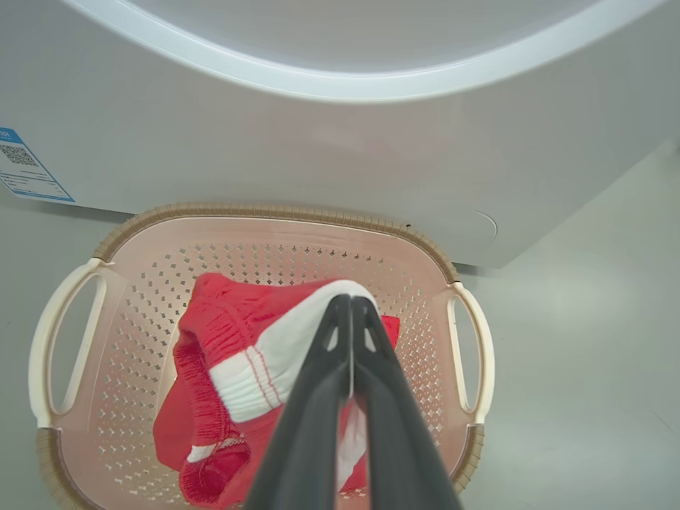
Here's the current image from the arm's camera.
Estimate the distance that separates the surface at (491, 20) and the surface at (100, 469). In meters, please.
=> 0.360 m
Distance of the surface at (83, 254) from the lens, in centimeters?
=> 34.3 cm
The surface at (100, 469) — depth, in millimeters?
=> 215 mm
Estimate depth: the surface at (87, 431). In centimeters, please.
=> 21.9 cm
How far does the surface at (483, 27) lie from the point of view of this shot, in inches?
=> 7.8 in
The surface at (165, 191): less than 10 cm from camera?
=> no
